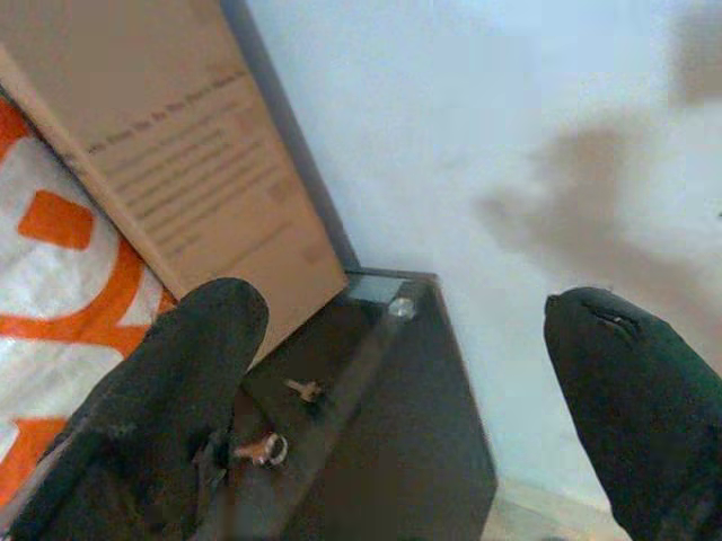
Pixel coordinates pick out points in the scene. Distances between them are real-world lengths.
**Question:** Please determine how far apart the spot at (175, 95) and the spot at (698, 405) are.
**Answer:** 17.1 inches

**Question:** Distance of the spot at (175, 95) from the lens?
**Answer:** 15.8 inches

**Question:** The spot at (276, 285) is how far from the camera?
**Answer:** 20.0 inches

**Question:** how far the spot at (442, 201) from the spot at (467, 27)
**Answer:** 6.8 inches

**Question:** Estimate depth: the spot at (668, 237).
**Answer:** 15.3 inches

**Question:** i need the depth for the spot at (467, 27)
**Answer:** 14.4 inches

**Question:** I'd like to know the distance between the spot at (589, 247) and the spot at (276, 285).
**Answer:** 12.6 inches

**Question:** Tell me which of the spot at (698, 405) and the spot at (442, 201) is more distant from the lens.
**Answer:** the spot at (442, 201)

